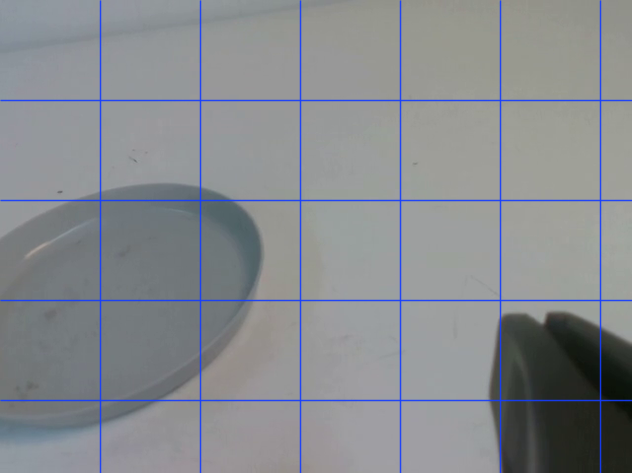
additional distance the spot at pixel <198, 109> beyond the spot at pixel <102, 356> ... 9.4 in
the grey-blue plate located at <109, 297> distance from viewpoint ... 14.2 in
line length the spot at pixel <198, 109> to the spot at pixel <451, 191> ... 10.6 in
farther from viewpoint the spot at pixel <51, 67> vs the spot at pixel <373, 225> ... the spot at pixel <51, 67>
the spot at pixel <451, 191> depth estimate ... 16.1 in
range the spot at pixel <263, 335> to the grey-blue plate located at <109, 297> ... 4.1 in
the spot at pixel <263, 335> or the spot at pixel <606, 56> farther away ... the spot at pixel <606, 56>
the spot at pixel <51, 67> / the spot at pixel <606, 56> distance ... 23.4 in
